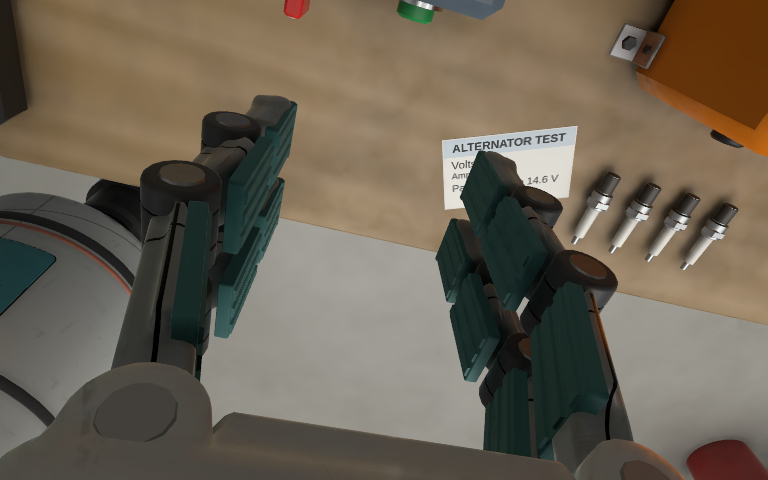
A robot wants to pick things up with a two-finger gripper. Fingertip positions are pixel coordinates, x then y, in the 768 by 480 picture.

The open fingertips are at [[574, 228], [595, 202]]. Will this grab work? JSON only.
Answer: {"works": false, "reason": "too_narrow"}

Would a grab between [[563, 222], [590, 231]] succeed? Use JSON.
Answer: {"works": true}

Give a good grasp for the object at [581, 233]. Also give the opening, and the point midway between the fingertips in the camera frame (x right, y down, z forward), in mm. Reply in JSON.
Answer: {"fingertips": [[569, 197], [606, 213]], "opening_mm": 46, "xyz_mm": [210, -35, 467]}

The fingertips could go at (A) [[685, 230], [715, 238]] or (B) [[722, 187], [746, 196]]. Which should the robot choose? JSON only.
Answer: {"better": "A", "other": "misses"}

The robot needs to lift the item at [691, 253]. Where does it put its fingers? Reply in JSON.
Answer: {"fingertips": [[682, 227], [727, 232]]}

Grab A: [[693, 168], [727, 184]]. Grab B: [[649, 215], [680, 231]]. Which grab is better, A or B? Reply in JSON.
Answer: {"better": "B", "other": "misses"}

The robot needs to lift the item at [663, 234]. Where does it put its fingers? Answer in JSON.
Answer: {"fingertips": [[644, 215], [677, 239]]}

